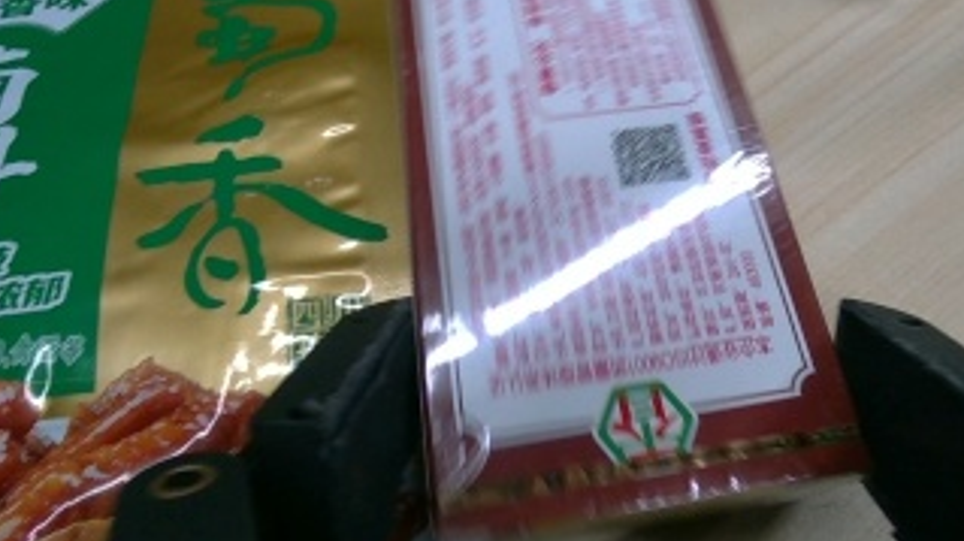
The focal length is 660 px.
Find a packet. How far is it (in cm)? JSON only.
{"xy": [636, 391], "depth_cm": 9.6}
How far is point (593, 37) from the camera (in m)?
0.119
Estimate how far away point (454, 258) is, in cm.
10.0
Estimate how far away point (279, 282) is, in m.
0.118
